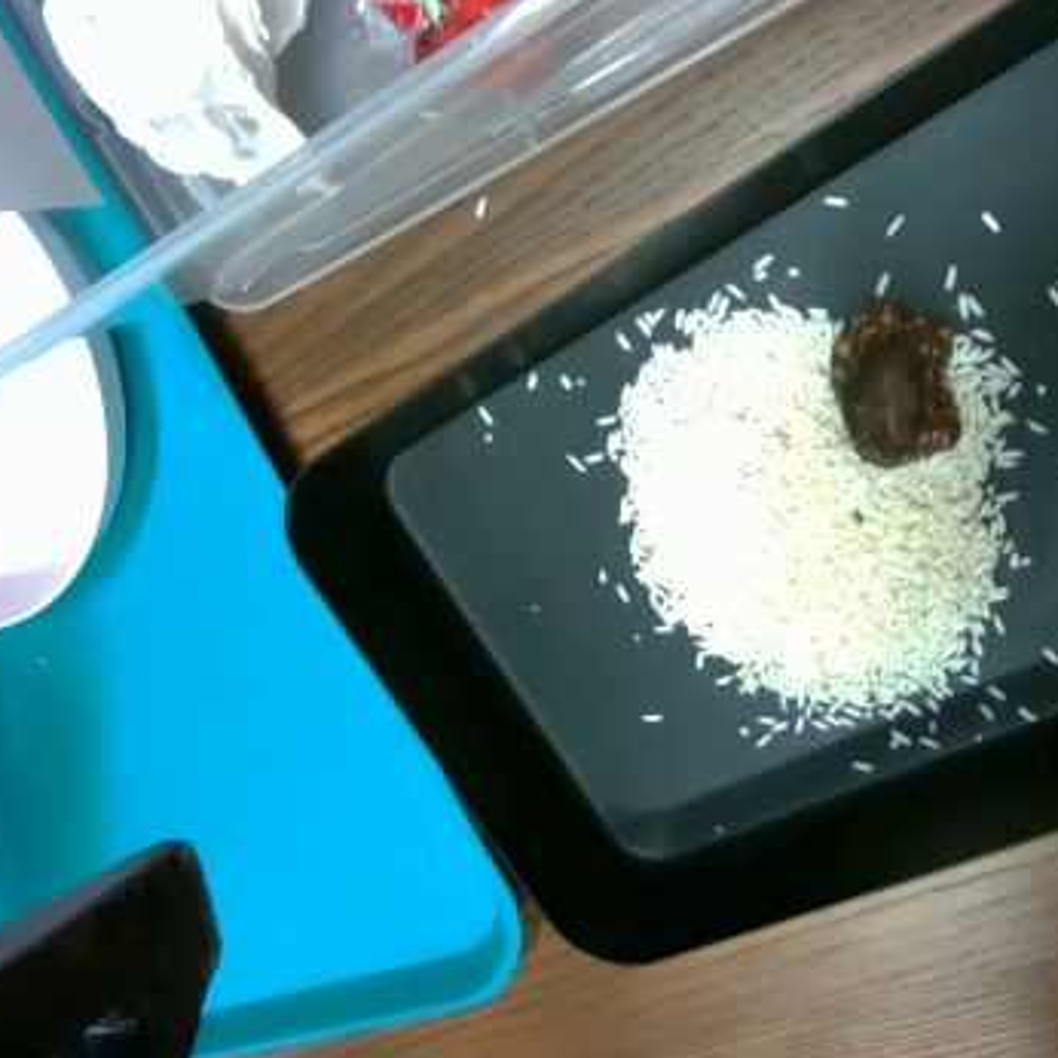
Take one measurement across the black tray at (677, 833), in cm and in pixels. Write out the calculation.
Physical span ≈ 19.3 cm
Edge pixels: (732, 192), (1014, 839)
Span in the image = sqrt((1014 - 732)^2 + (839 - 192)^2) = 706 px
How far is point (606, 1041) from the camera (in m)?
0.388
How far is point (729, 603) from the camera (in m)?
0.304
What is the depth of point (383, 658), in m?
0.302
